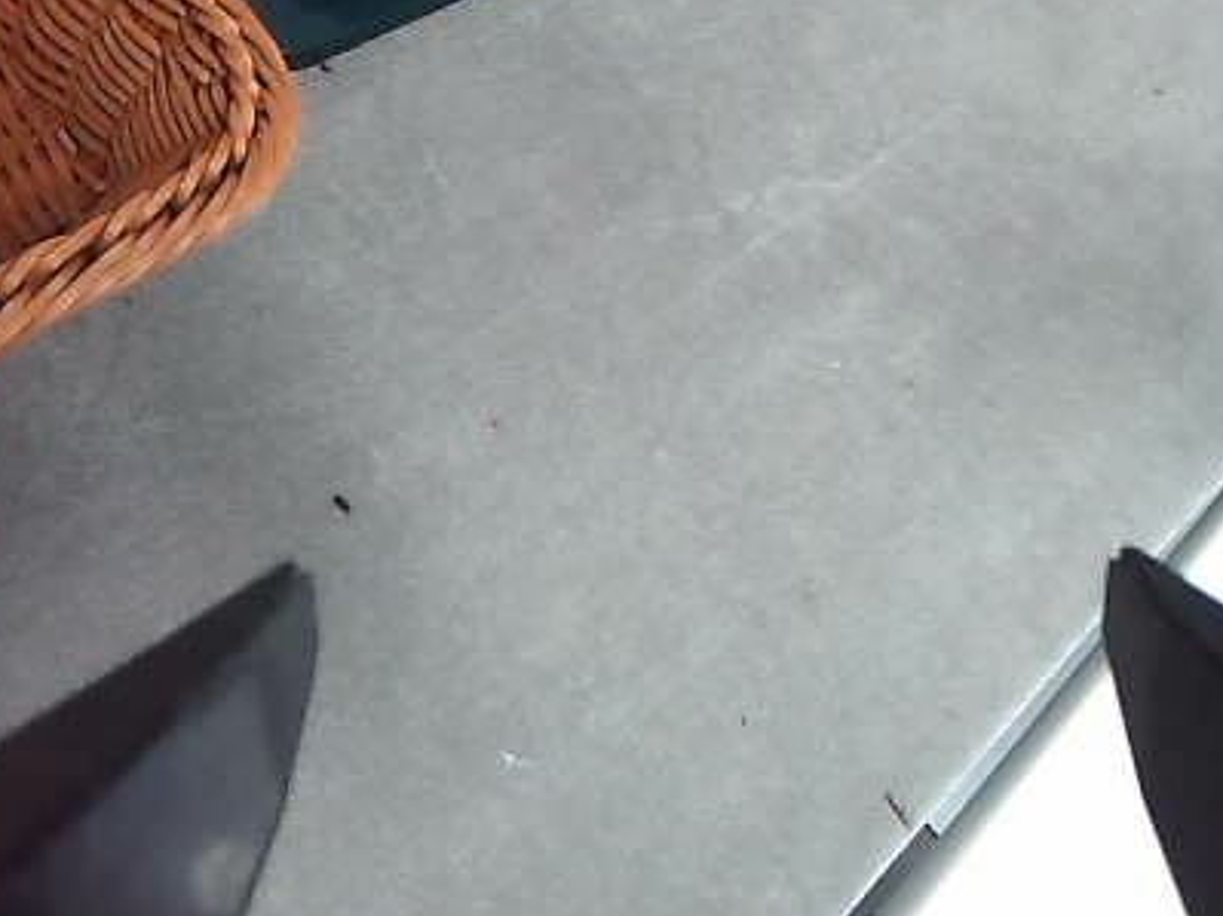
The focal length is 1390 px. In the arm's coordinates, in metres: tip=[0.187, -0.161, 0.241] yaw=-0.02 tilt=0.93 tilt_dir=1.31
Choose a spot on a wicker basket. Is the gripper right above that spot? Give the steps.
Wicker basket: at (62, 99)
Spot straight below the gripper: (406, 890)
Error right in the image ≈ -0.104 m
Error up in the image ≈ 0.168 m
Image right, in the arm's axes = (cos(yaw), sin(yaw)) = (cos(-0.02), sin(-0.02)) = (1.000, -0.020)
Image up, in the arm's axes = (-sin(yaw), cos(yaw)) = (0.020, 1.000)
Move = error right * image right + error up * image up = -0.104 * (1.000, -0.020) + 0.168 * (0.020, 1.000) = (-0.101, 0.170) m
Target = tip + move = (0.187, -0.161) + (-0.101, 0.170) = (0.086, 0.009) m
Distance to move = sqrt((-0.101)^2 + 0.170^2) = 0.198 m
Lined up (within 0.02 m)? 0.198 >= 0.02, so no
